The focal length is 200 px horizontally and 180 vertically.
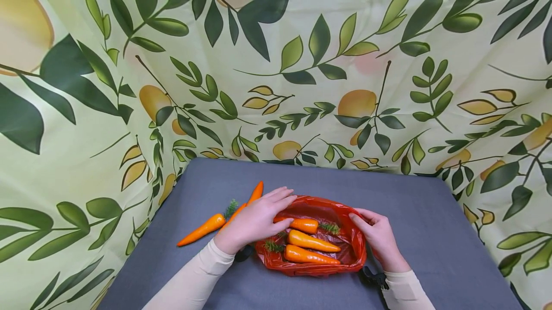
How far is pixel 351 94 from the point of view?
53.3cm

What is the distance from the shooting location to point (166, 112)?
2.099ft

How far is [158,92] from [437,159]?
92.4cm

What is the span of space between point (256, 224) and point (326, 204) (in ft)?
0.690

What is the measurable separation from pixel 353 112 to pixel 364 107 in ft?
0.107

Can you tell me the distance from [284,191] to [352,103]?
0.326 metres

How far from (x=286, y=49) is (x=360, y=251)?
0.551m

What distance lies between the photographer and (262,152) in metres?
0.783

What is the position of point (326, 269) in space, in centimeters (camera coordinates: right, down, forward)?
(12.1, 29.7, 46.7)

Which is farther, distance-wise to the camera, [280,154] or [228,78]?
[280,154]

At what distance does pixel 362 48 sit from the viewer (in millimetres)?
441

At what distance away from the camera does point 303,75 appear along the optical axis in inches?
19.80

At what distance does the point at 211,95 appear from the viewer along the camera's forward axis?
1.901 feet

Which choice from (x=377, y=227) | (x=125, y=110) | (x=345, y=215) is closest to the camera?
(x=125, y=110)

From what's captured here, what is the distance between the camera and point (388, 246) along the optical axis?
0.448 metres

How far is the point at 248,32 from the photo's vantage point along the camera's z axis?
16.72 inches

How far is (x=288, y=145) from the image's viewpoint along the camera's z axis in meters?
0.738

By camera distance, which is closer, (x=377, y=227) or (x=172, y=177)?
(x=377, y=227)

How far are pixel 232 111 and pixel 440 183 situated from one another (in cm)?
79.7

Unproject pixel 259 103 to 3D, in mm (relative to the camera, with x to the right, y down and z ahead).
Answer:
(-44, -169, 586)

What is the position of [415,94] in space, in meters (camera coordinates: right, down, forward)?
(0.381, -0.183, 0.539)

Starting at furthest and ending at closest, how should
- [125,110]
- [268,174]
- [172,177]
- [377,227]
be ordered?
[268,174], [172,177], [377,227], [125,110]

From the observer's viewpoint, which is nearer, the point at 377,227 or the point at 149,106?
the point at 377,227
